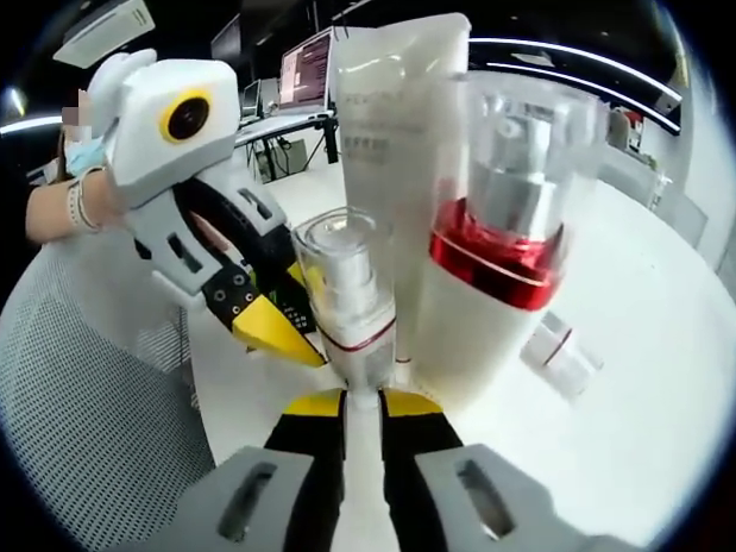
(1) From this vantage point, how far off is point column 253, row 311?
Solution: ~105 millimetres
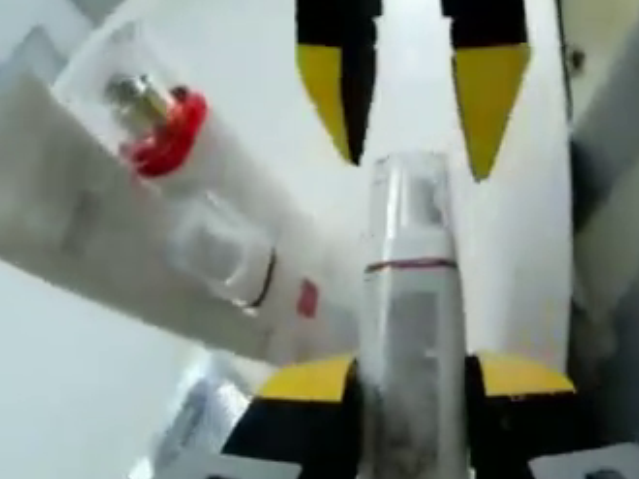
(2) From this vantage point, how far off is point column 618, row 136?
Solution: ~167 millimetres
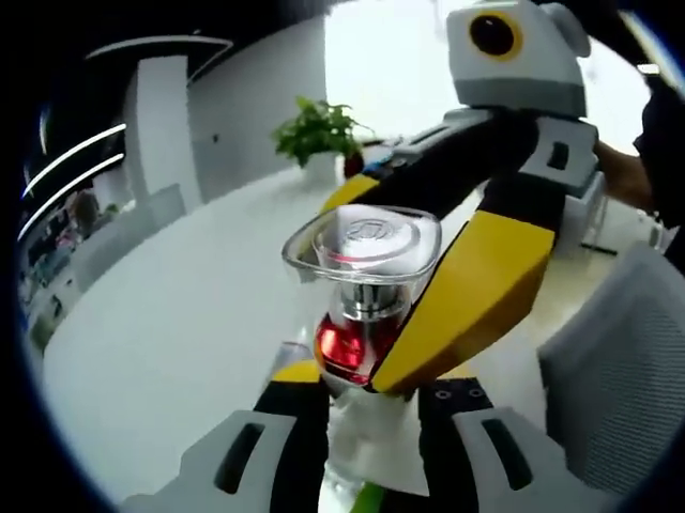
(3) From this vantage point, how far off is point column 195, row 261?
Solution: ~398 millimetres
